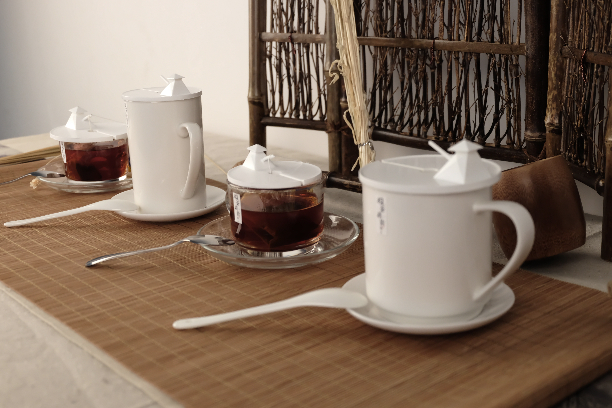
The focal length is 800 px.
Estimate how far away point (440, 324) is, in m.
0.558
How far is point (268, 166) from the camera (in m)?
0.670
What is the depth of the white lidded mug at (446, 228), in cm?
54.4
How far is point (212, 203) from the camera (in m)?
0.821
